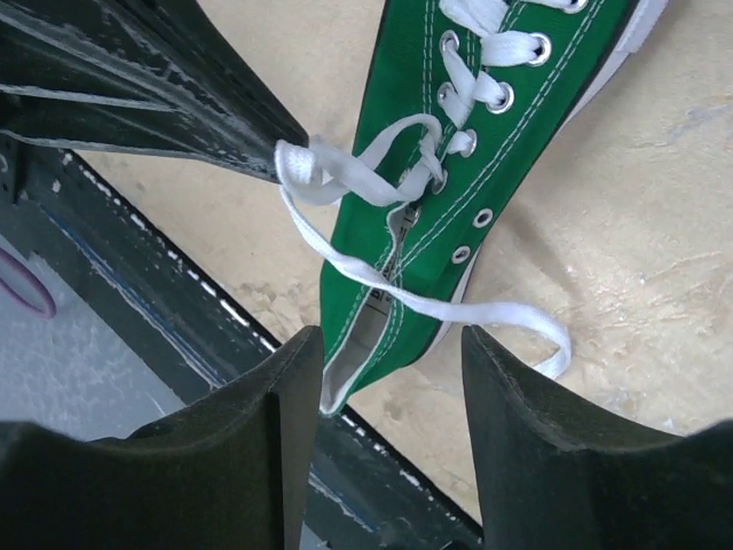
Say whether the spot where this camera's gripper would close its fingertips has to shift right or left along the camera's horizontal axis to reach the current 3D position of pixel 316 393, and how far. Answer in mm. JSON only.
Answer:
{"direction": "left", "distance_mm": 21}

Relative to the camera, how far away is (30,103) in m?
0.140

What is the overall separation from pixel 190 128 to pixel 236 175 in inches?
6.48

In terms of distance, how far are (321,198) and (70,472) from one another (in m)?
0.117

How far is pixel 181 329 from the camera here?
366 millimetres

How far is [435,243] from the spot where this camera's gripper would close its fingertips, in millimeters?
43

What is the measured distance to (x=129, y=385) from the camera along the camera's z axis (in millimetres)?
426

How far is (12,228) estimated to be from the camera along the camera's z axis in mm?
434

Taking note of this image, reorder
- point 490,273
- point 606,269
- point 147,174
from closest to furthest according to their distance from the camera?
point 606,269
point 490,273
point 147,174

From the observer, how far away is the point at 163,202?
33.5cm

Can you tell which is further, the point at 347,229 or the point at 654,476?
the point at 347,229

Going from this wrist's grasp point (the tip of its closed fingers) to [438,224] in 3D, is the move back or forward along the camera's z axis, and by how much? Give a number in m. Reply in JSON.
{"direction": "forward", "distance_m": 0.024}

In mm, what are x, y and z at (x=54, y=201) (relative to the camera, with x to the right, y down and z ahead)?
(-239, -57, 394)

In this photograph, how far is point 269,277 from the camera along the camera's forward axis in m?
0.309

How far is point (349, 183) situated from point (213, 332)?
228 mm

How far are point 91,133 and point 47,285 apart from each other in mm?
358

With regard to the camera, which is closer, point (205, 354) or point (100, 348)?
point (205, 354)

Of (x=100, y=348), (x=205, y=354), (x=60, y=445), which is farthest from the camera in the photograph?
(x=100, y=348)

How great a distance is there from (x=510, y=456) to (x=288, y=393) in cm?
4.4

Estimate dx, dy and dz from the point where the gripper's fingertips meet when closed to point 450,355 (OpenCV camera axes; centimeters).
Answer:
(3.7, 2.5, 11.2)

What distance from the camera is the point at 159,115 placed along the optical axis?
5.26 inches

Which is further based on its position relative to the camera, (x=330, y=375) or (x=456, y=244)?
(x=330, y=375)

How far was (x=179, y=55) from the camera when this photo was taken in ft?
0.373

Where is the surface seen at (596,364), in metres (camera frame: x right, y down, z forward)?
(0.106, 0.041, 0.221)

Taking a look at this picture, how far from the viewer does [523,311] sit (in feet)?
0.717

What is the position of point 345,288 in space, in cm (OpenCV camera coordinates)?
(-0.9, 0.6, 22.5)

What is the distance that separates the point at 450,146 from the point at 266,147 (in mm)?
67
